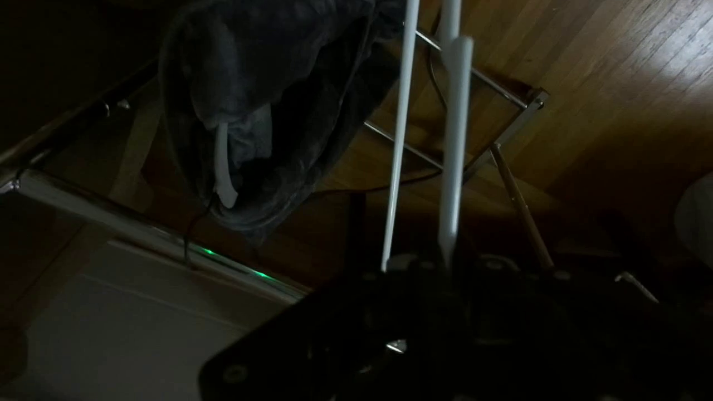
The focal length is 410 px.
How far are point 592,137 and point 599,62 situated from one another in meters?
0.216

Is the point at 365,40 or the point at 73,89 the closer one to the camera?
the point at 73,89

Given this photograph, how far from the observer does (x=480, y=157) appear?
42.26 inches

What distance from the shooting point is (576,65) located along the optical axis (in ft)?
3.472

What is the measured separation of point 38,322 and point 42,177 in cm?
114.1

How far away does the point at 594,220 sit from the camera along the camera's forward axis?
4.383 feet

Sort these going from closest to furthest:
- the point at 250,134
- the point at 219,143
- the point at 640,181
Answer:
the point at 219,143 < the point at 250,134 < the point at 640,181

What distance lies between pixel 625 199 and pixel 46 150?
4.759 feet

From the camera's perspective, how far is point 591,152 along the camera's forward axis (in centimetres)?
119.5

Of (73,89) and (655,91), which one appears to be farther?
(655,91)

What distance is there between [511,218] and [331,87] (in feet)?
2.736

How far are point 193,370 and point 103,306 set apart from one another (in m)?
0.338

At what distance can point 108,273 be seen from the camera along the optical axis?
134.3 centimetres

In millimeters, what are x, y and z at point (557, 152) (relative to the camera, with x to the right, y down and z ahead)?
(581, -143, 1197)

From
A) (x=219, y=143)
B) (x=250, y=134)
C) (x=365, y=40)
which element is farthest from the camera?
(x=365, y=40)

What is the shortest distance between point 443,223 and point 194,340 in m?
1.384

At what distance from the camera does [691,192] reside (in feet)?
4.075

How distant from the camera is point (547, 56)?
104.5 cm

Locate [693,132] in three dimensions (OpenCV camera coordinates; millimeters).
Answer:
(944, -193, 1154)

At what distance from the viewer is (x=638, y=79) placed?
3.529 feet

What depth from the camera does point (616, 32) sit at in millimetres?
1010

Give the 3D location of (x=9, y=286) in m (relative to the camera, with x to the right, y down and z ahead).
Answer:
(-0.645, 0.157, 0.752)
